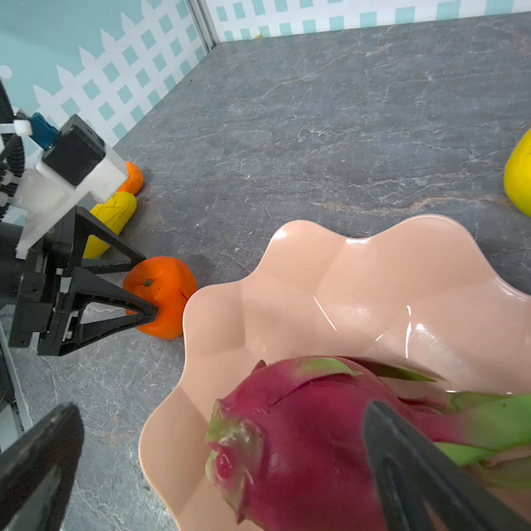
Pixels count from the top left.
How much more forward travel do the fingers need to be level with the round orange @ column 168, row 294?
16.8 cm
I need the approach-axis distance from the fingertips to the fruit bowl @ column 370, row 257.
13.6 cm
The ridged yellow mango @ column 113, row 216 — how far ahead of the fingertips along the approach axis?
34.3 cm
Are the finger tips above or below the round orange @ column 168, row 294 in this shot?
below
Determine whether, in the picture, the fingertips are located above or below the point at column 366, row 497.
above
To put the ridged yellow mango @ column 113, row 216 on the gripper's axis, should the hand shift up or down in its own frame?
down
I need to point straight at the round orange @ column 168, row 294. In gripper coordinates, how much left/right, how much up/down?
left by 4.7 cm, then down by 6.8 cm
